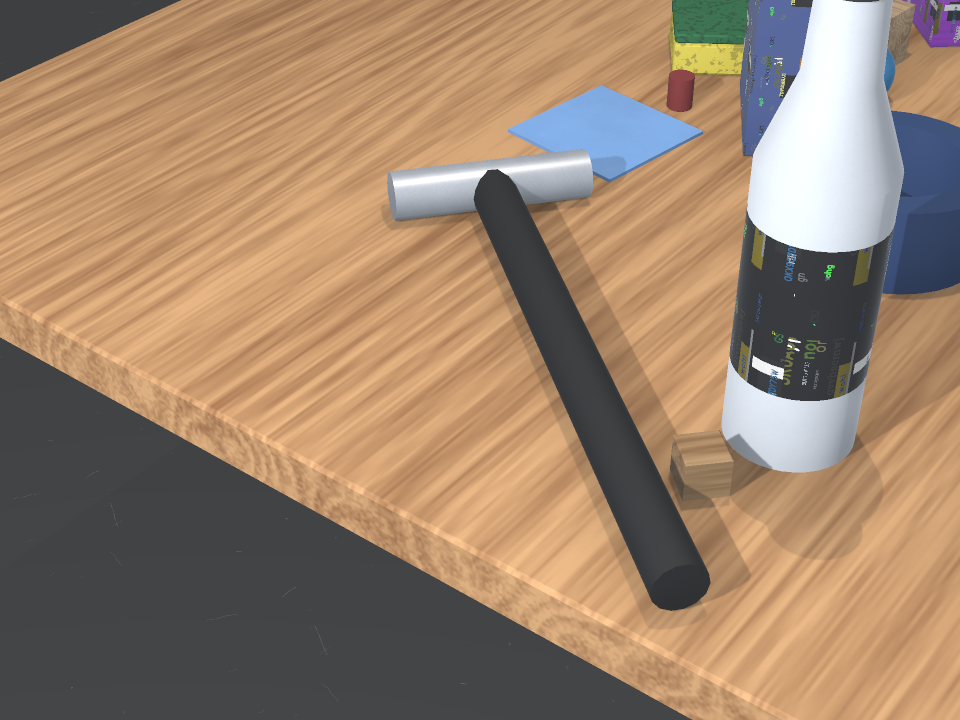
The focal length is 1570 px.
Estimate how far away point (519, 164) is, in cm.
85.6
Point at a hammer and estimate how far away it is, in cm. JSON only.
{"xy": [567, 348], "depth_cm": 72.3}
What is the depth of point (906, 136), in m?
0.848
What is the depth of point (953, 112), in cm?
95.9
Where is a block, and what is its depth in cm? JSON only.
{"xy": [701, 465], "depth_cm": 66.4}
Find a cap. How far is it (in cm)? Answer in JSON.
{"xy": [680, 90], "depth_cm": 95.1}
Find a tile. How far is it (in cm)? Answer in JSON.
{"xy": [607, 131], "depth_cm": 93.5}
